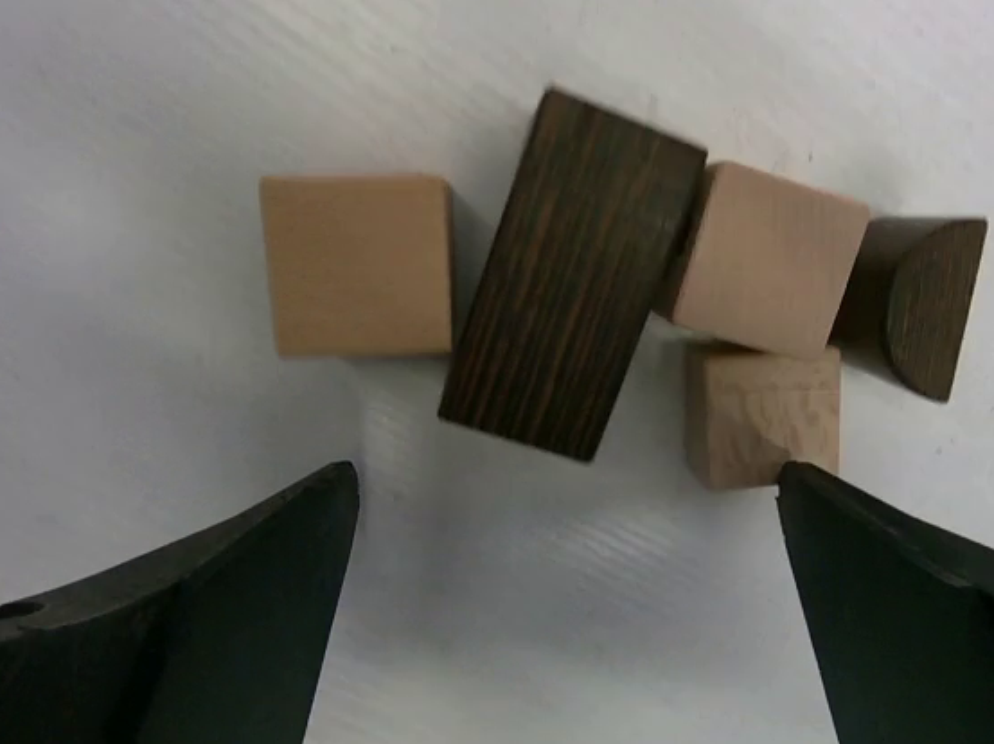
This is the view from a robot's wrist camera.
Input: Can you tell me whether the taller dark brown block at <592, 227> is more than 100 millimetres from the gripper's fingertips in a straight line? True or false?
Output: False.
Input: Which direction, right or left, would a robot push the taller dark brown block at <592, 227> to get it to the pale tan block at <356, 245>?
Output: Left.
